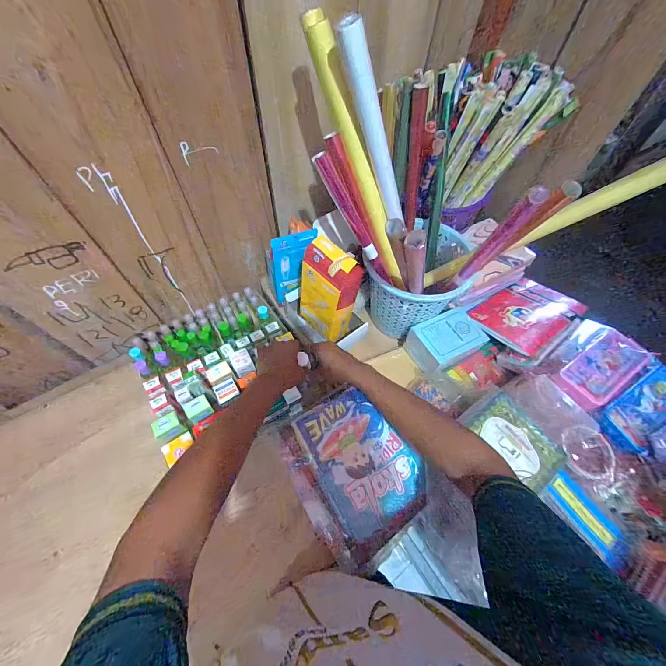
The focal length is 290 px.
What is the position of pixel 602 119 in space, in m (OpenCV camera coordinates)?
(0.567, -0.448, 0.620)

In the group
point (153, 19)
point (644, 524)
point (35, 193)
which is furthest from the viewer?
point (644, 524)

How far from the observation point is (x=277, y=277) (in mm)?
708

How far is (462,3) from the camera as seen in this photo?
641 millimetres

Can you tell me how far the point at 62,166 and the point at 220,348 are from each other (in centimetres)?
38.3

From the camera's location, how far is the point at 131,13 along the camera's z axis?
0.383 metres

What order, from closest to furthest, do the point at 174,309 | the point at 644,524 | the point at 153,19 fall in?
the point at 153,19 → the point at 644,524 → the point at 174,309

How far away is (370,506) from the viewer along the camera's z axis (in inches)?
18.77

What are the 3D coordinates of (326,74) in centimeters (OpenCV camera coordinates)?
(-1.0, -36.5, 41.6)

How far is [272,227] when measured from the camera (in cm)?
74.4

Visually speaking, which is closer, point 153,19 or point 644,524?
point 153,19

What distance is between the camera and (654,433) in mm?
513

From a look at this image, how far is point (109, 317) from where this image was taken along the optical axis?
0.653 meters

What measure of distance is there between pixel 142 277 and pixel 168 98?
34.2 cm

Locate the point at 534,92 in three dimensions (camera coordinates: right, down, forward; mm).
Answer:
(353, -422, 517)

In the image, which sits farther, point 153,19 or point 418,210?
point 418,210

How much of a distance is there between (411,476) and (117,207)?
695 mm

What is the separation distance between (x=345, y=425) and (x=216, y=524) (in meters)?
0.311

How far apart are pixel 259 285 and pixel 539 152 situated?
31.71 inches

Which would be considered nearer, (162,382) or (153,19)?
(153,19)

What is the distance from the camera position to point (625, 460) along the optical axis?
0.537m

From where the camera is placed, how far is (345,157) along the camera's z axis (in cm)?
49.2

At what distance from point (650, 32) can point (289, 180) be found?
70.2cm
